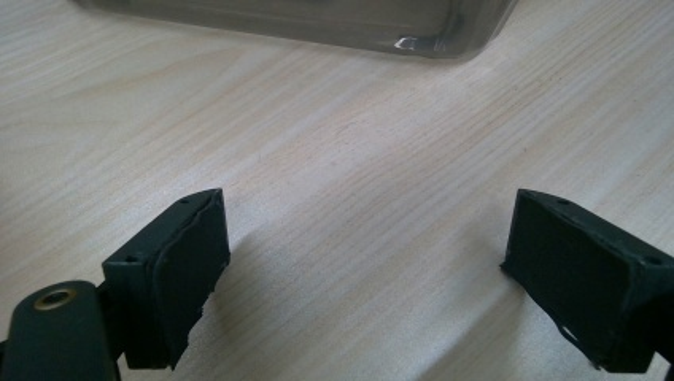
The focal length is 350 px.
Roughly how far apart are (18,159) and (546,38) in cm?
20.9

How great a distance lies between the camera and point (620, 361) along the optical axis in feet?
0.211

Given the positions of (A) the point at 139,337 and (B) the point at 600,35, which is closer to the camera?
(A) the point at 139,337

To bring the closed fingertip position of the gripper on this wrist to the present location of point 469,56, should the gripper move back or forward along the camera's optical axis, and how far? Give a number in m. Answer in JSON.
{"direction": "forward", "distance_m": 0.028}

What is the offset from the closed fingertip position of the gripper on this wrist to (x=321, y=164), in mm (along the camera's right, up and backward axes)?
(-15, 16, -4)

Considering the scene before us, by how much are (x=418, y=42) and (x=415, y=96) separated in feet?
0.098

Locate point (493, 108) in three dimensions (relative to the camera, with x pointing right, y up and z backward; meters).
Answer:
(0.058, 0.031, -0.129)

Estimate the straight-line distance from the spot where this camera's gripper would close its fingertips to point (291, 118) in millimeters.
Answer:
45

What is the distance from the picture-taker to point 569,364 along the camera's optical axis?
0.089 metres

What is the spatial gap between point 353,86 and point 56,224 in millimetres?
111

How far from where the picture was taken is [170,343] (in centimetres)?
6.2

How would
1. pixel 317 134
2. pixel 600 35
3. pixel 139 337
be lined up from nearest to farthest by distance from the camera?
pixel 139 337 < pixel 317 134 < pixel 600 35

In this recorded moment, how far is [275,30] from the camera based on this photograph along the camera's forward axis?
0.488 feet

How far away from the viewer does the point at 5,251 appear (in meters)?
0.105

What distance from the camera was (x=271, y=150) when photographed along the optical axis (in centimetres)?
12.1

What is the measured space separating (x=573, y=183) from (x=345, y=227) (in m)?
0.077

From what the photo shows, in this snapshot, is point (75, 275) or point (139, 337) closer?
point (139, 337)

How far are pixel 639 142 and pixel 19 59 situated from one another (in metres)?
0.242

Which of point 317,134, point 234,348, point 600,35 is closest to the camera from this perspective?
point 234,348

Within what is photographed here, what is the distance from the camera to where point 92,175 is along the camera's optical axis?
0.382ft

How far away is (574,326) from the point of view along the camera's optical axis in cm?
7.2

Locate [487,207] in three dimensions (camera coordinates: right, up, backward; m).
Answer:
(0.048, -0.005, -0.110)

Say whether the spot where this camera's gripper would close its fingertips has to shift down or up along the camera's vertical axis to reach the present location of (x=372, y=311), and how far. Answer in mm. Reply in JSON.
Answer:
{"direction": "down", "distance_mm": 26}

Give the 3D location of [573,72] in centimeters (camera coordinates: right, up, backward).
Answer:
(9.4, 4.8, -13.7)

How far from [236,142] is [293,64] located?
0.042m

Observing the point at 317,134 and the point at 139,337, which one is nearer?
the point at 139,337

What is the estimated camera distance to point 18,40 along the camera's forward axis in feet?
0.485
